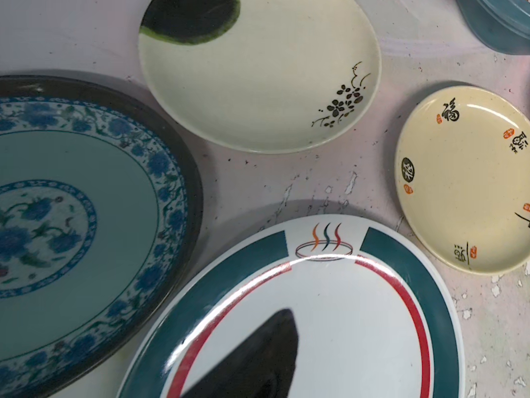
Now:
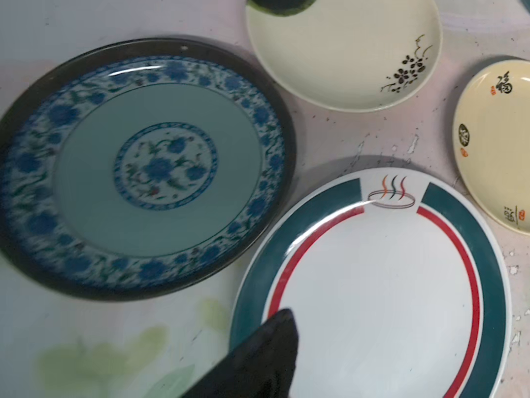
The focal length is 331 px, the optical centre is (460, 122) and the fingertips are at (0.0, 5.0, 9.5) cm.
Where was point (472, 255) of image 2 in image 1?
[419, 305]
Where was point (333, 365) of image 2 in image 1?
out of view
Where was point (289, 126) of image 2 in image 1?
[194, 176]
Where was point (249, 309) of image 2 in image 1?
out of view
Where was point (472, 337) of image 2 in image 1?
out of view
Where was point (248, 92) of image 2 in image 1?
[142, 137]
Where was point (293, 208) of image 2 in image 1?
[199, 275]
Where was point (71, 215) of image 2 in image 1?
out of view
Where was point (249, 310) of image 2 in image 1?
out of view
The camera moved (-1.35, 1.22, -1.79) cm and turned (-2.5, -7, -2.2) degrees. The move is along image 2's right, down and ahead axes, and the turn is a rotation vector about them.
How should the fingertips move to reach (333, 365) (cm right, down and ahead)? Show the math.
Same point in image 1: out of view, so can't triangulate
Estimated depth ≈ 21.6 cm
Right of the camera ≈ -8.3 cm
Down from the camera ≈ 14.7 cm
From the fingertips = (right, down, depth) - fingertips = (-8.3, 14.7, 21.6) - (0.0, 5.0, 9.5) = (-8.3, 9.7, 12.1) cm
Would the fingertips close on that exact spot? no
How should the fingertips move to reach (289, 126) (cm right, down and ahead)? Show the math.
Same point in image 1: (194, 176)
Lens distortion: small
Without the rotation = (194, 176) rotated by (2.5, 7, 2.2) degrees = (255, 149)
Shift in x = 255 - 289 = -34 px
Pixels from centre = 255 - 460 = -205 px
Depth = (focal length * move right - pixels from centre * move ahead) / shift = (331 * (-1.35) - (-205) * (-1.79)) / (-34) = (-446.85 - 366.95) / (-34) = -813.8 / (-34) = 23.9 cm
Right of the camera = (x - centre x) * depth / focal length = (289 - 460) * 23.9 / 331 = -12.3 cm
Down from the camera = (y - centre y) * depth / focal length = (126 - 122) * 23.9 / 331 = 0.3 cm
From the fingertips = (right, down, depth) - fingertips = (-12.3, 0.3, 23.9) - (0.0, 5.0, 9.5) = (-12.3, -4.7, 14.4) cm
Would the fingertips close on that exact spot? no
